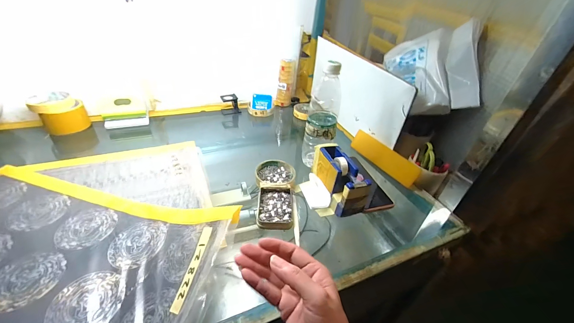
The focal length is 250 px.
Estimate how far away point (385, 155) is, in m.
0.577
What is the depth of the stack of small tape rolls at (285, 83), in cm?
81.5
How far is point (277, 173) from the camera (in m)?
0.506
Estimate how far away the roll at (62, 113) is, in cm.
60.9
